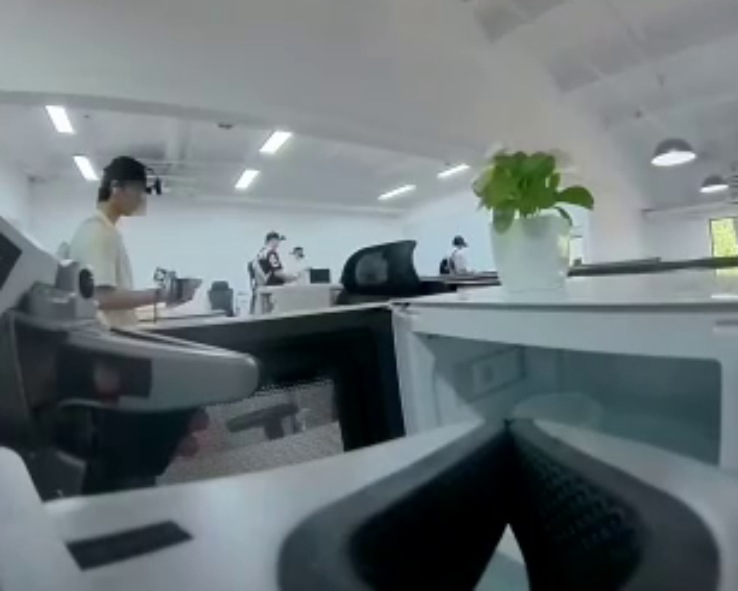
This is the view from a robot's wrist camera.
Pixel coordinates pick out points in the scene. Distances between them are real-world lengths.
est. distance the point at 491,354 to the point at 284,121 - 10 feet
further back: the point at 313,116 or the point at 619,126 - the point at 619,126
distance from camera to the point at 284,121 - 9 feet
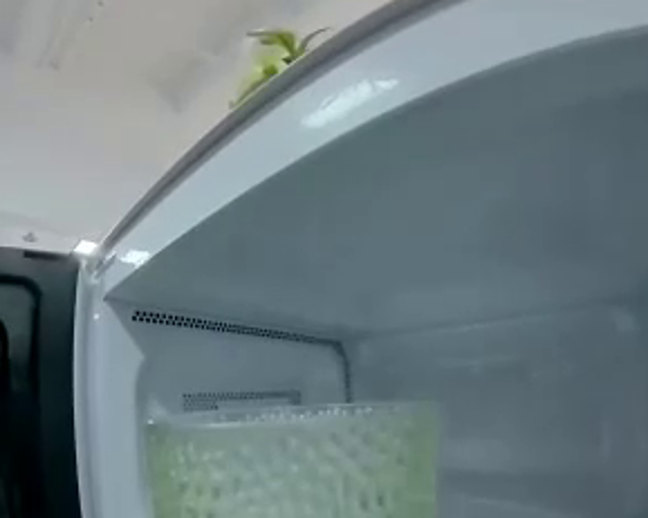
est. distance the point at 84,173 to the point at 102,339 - 10 feet
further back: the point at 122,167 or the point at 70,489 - the point at 122,167
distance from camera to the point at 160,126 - 10 feet
